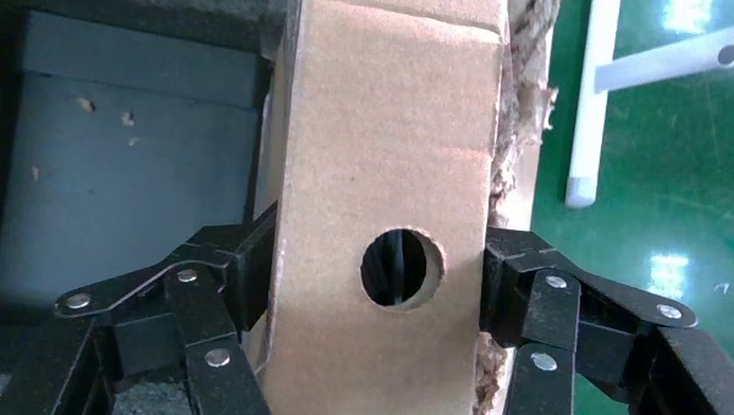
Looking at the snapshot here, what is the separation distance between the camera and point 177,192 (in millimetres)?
382

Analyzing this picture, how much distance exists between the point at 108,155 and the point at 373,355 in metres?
0.31

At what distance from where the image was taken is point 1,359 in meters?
0.29

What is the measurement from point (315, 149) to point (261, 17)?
20.9cm

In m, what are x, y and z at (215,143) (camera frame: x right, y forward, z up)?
(-0.111, 0.384, 0.047)

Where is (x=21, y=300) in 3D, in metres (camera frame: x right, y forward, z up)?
(-0.244, 0.361, -0.066)

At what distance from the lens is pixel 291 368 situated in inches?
4.83

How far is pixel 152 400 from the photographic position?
30.2 centimetres

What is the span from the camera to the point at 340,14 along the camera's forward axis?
0.12 meters

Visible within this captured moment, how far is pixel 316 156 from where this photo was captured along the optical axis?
123mm

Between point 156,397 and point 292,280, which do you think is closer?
point 292,280

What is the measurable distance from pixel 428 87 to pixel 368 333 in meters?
0.06

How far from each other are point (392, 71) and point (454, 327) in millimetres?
63

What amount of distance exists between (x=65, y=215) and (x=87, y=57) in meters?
0.11

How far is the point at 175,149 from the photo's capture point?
37.7 centimetres

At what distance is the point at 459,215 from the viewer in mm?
129

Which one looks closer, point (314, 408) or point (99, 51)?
point (314, 408)

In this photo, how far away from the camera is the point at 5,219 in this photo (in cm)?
35.4

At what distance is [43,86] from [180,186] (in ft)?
0.37

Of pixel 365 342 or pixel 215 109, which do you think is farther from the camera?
pixel 215 109

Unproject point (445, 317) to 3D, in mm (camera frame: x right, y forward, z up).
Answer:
(18, 129, -26)
